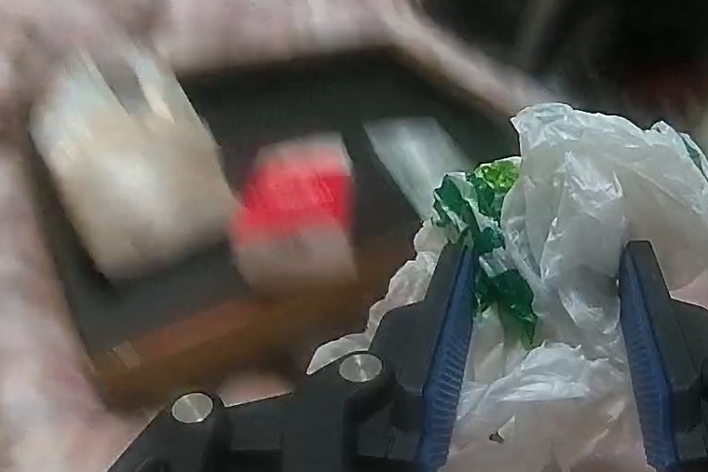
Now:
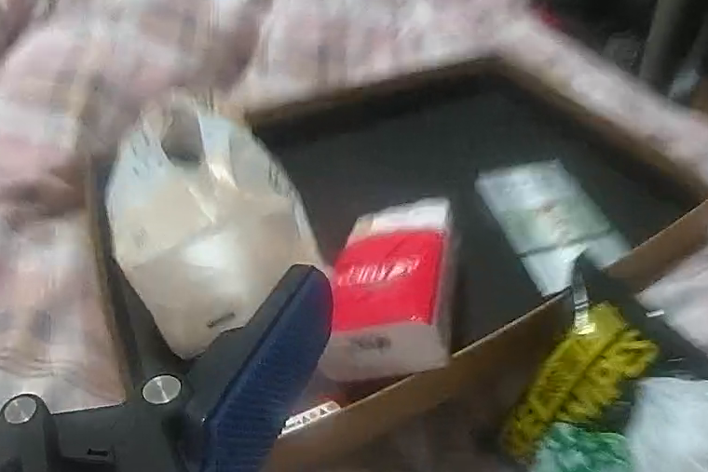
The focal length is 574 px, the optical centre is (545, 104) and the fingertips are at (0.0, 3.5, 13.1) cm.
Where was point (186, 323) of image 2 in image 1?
[112, 241]
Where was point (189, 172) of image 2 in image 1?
[128, 99]
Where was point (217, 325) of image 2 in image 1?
[140, 244]
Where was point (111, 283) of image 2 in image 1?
[40, 204]
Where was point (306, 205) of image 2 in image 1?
[218, 146]
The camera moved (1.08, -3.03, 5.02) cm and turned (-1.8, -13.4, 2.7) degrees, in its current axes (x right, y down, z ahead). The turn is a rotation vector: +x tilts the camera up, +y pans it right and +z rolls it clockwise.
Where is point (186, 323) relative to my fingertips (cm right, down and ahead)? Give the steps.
Same point in image 1: (112, 241)
Lens distortion: too large to triangulate
Depth by eye ≈ 20.1 cm
Right of the camera ≈ -15.6 cm
Down from the camera ≈ 9.5 cm
Offset = (right, down, depth) - fingertips = (-15.6, 9.5, 20.1) - (0.0, 3.5, 13.1) = (-15.6, 6.0, 7.0) cm
Between the fingers? no
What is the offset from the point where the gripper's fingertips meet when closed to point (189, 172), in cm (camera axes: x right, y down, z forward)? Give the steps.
Same point in image 1: (128, 99)
Lens distortion: too large to triangulate
Depth by eye ≈ 21.9 cm
Right of the camera ≈ -15.8 cm
Down from the camera ≈ 3.0 cm
Offset = (right, down, depth) - fingertips = (-15.8, 3.0, 21.9) - (0.0, 3.5, 13.1) = (-15.8, -0.5, 8.8) cm
Between the fingers? no
